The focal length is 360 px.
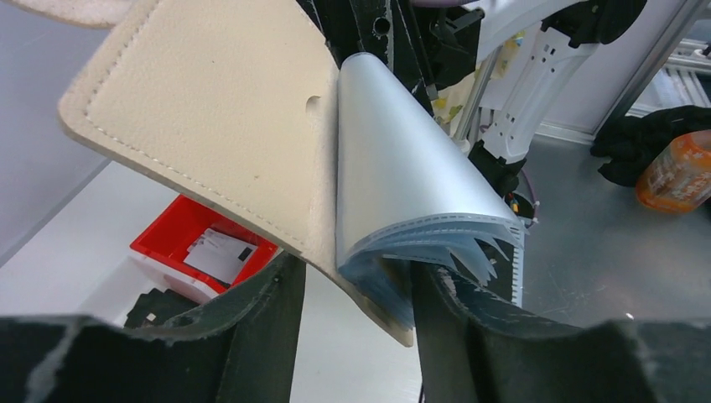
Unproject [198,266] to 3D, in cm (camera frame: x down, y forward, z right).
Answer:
(10.3, 58.2, -26.3)

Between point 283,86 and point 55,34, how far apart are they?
0.752 metres

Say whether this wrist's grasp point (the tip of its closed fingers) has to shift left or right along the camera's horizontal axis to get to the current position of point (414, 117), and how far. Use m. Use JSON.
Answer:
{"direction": "right", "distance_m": 0.020}

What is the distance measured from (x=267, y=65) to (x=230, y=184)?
4.4 centimetres

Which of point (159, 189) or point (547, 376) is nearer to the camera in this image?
point (547, 376)

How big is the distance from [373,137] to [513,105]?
0.482 metres

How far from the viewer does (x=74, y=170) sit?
70.0cm

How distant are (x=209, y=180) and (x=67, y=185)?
2.689 feet

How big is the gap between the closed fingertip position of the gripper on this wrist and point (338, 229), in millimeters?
41

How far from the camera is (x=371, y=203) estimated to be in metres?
0.104

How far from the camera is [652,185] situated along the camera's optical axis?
0.688 metres

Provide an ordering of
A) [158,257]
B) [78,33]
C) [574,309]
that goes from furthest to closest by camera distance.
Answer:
[78,33] → [574,309] → [158,257]

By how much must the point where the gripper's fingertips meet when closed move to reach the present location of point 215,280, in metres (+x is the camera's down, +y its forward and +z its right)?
(0.093, 0.369, -0.208)

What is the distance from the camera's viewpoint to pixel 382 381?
506 millimetres

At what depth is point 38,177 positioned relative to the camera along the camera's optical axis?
641 mm

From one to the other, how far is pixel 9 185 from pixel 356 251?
30.36 inches

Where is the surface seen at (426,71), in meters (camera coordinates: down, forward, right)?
(-0.080, 0.221, 0.040)

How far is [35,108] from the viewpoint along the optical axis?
611mm

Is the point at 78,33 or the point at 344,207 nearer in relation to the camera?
the point at 344,207

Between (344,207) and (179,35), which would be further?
(344,207)

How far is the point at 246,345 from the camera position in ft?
0.229

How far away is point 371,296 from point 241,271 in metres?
0.479

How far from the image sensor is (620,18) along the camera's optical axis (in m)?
0.414

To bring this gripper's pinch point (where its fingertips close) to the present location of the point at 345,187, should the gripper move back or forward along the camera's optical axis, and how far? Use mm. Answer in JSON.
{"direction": "back", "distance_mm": 35}

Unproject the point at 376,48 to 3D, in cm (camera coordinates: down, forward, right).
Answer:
(-7.7, 18.0, 0.7)

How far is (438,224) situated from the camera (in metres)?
0.095

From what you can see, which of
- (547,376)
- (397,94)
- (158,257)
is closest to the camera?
(547,376)
